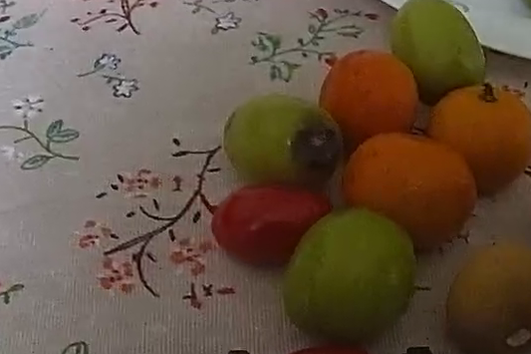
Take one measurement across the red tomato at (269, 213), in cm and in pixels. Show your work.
Real size ≈ 2.3 cm
Edge pixels: (234, 256), (292, 187)
Size in pixels = √((292 - 234)² + (256 - 187)²) = 90 px
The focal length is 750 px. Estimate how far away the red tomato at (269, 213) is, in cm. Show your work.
Distance from the camera = focal length · real size / size in pixels = 750 · 2.3 / 90 = 19.2 cm
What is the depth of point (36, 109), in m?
0.229
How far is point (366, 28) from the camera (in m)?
0.265
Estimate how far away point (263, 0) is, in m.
0.274
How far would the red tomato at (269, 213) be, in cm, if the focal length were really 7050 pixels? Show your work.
Distance from the camera = focal length · real size / size in pixels = 7050 · 2.3 / 90 = 180.2 cm
